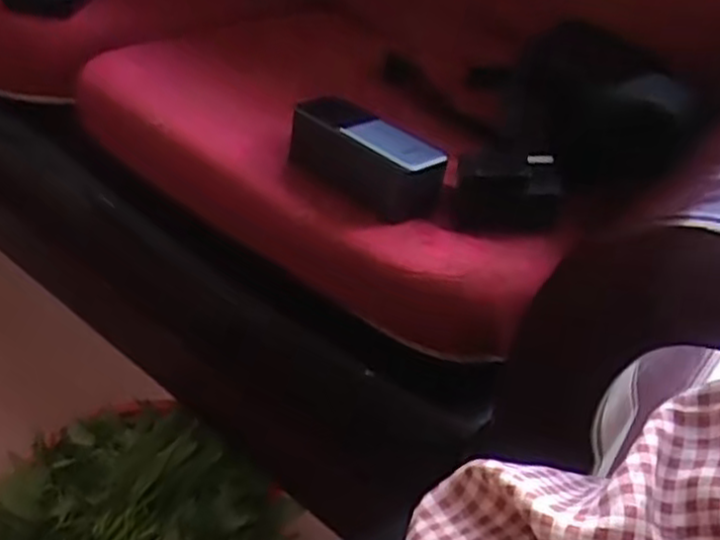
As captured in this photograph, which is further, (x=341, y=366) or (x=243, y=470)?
(x=243, y=470)

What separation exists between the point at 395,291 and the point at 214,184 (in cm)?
18.2

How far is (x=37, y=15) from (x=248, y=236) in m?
0.369

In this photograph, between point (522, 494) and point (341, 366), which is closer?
point (522, 494)

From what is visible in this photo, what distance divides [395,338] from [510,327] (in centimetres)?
9.2

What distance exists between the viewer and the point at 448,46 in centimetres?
79.5

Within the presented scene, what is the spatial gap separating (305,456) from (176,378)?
17.8cm

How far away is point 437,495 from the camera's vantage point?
1.043 feet

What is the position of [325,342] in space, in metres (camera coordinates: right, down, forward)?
(-0.026, 0.055, 0.564)

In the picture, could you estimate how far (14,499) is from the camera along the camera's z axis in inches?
26.63

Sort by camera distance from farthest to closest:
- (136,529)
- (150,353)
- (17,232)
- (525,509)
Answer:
(17,232), (150,353), (136,529), (525,509)

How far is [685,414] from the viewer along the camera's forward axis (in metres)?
0.295

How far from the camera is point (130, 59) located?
0.718 m

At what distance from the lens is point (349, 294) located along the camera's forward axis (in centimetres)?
56.1

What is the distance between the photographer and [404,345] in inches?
22.11

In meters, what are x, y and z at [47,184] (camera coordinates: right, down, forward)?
(-0.327, -0.090, 0.785)

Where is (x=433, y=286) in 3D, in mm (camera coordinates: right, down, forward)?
(51, 11, 517)

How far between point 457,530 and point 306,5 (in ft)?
2.709

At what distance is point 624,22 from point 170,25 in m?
0.865

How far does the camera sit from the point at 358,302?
0.561 metres

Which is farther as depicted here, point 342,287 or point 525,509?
point 342,287

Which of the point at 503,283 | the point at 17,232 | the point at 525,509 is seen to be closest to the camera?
the point at 525,509

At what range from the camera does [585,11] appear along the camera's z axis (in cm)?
56.3
